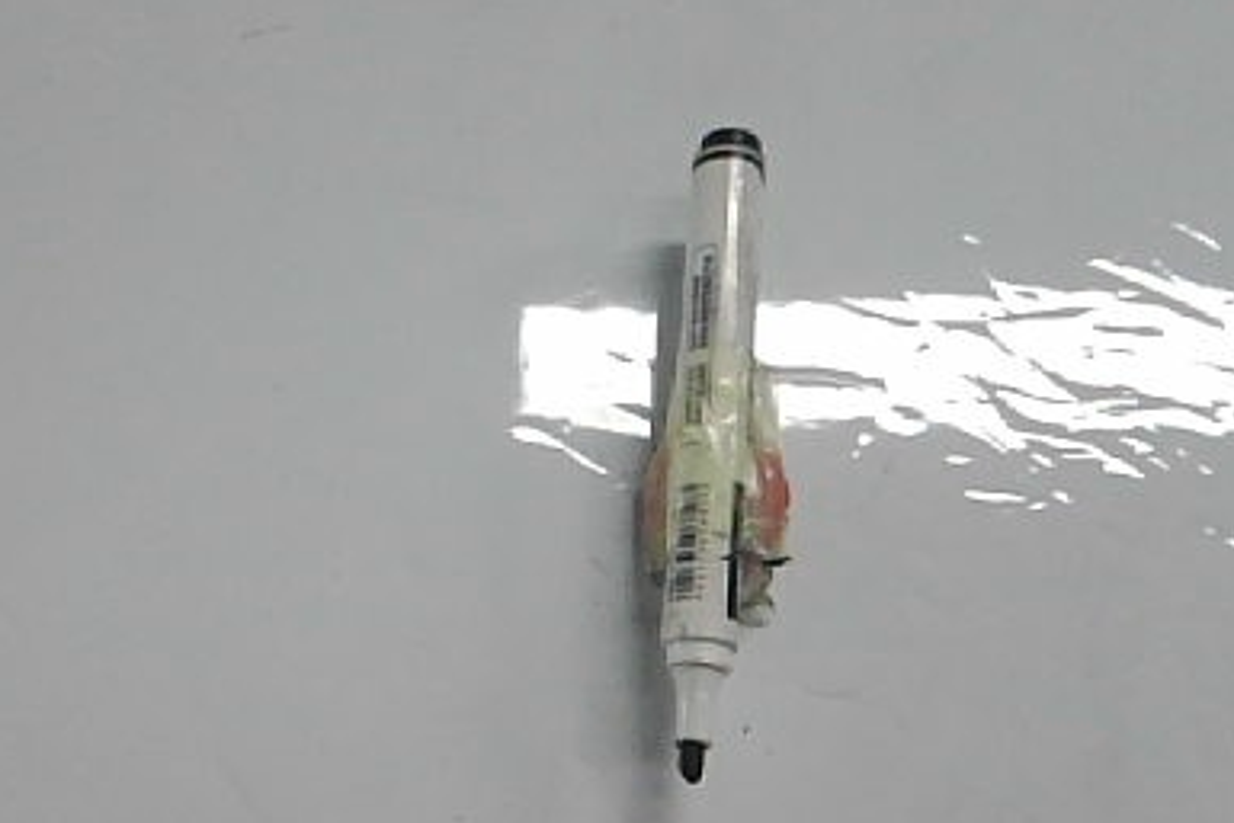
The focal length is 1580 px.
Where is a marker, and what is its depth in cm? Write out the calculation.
Position in the image: (706, 440)
Endpoints: (713, 132), (713, 728)
Apparent size = 728 - 132 = 596 px
Physical size ≈ 12.4 cm
Distance from the camera = focal length * physical size / apparent size = 1580 * 12.4 / 596 = 32.9 cm
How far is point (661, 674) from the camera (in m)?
0.32
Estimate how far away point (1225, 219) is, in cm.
35.5
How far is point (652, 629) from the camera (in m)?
0.32
